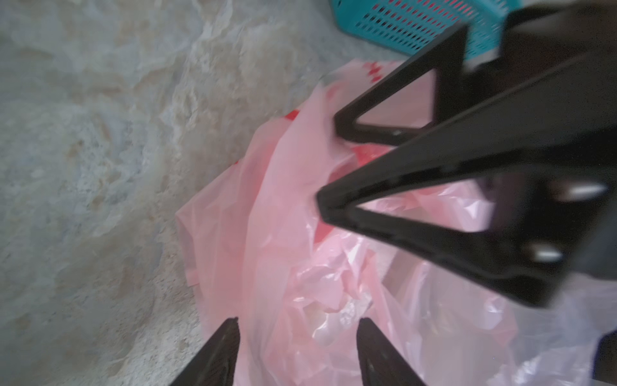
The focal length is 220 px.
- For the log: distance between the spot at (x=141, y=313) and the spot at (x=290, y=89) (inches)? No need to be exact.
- 8 inches.
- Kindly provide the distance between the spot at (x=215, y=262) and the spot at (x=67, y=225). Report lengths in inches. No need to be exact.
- 3 inches.
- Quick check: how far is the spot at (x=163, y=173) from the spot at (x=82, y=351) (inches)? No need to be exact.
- 4 inches.
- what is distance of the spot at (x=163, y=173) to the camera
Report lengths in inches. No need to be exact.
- 6 inches.
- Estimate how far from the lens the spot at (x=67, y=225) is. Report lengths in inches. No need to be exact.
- 5 inches.
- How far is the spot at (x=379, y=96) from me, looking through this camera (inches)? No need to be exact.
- 5 inches.
